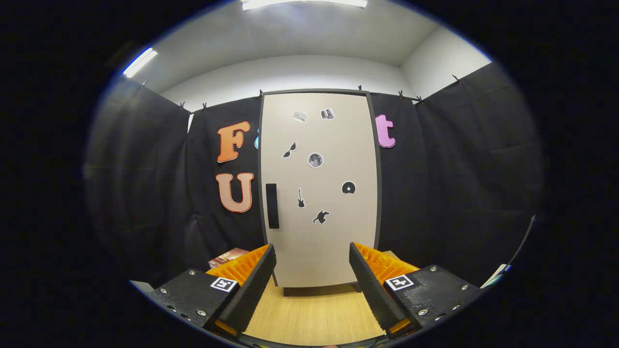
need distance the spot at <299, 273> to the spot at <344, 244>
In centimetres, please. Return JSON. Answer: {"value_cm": 20.7}
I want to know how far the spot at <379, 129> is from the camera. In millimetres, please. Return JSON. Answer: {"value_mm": 946}
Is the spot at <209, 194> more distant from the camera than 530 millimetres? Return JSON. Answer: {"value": true}
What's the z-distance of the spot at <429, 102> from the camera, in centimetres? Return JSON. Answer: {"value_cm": 84.4}
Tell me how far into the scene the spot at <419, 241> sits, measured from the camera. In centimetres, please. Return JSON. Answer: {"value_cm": 88.5}
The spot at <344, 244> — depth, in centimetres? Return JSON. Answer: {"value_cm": 44.2}
